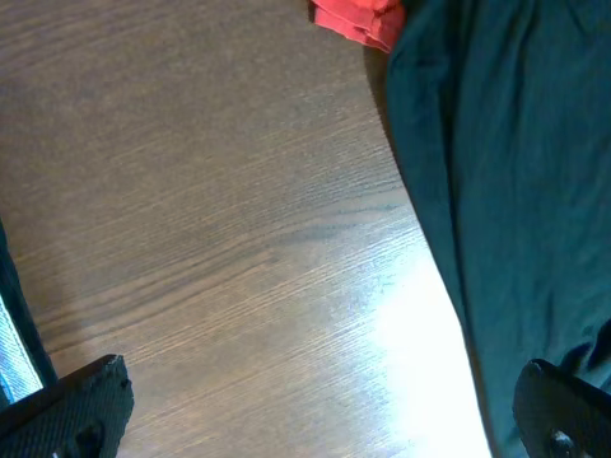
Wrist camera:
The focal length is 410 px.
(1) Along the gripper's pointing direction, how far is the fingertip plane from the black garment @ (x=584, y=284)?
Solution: The black garment @ (x=584, y=284) is 21.6 cm ahead.
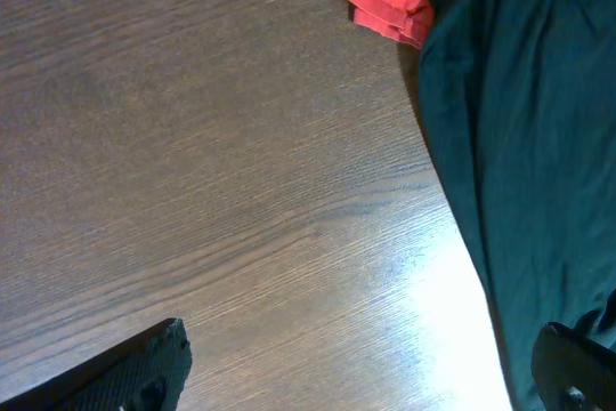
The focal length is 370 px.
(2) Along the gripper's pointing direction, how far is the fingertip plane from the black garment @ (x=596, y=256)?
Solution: The black garment @ (x=596, y=256) is 21.7 cm ahead.
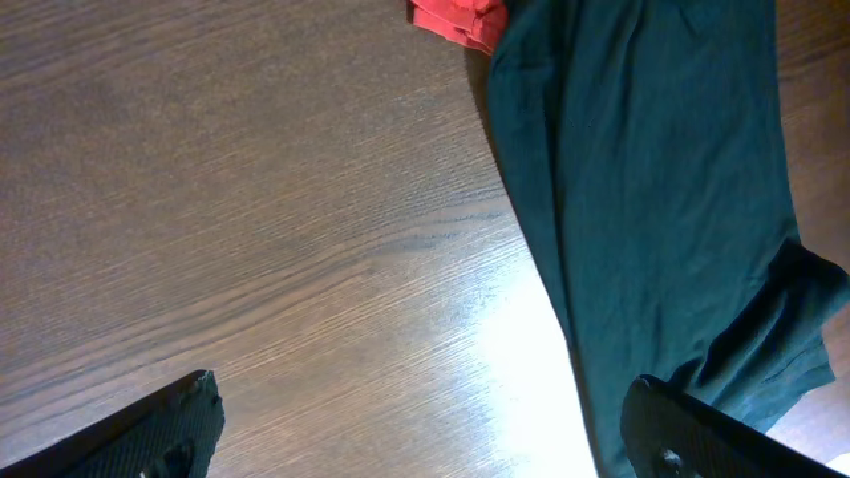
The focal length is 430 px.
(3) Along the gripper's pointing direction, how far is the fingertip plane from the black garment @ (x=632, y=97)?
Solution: The black garment @ (x=632, y=97) is 23.8 cm ahead.
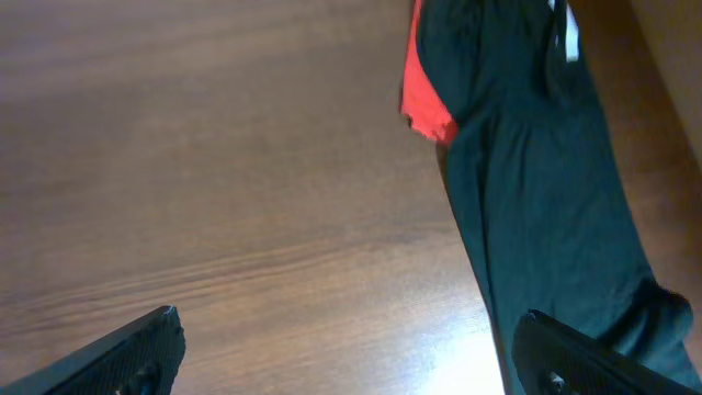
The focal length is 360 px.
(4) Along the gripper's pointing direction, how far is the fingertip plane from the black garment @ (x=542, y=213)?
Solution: The black garment @ (x=542, y=213) is 31.8 cm ahead.
